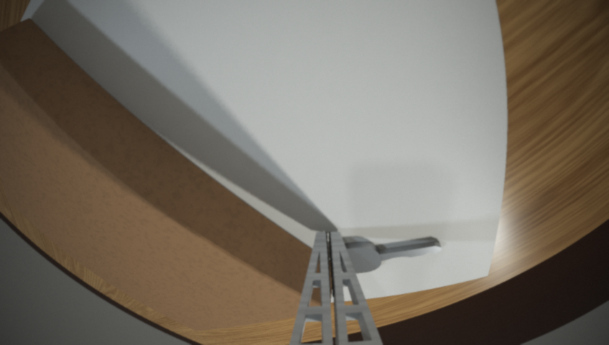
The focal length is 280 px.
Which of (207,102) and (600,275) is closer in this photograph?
(207,102)

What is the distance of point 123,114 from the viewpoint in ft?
0.301

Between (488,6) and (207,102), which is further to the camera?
(207,102)

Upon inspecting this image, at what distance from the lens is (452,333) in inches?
76.39

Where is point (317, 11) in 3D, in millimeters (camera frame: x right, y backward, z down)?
(4, -67, -44)

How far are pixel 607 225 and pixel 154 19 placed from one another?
2.067m

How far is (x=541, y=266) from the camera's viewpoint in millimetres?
1179

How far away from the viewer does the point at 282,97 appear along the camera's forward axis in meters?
0.086

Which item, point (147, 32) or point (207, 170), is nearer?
point (147, 32)

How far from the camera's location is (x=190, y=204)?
0.323ft

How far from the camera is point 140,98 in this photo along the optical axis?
91 millimetres

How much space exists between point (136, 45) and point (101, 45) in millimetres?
19

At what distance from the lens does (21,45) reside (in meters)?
0.061

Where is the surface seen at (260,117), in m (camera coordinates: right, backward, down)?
(-0.015, -0.092, -0.019)

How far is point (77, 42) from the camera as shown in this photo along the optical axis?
0.249 ft

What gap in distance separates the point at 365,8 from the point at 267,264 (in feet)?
0.329

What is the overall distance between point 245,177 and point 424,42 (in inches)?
3.24
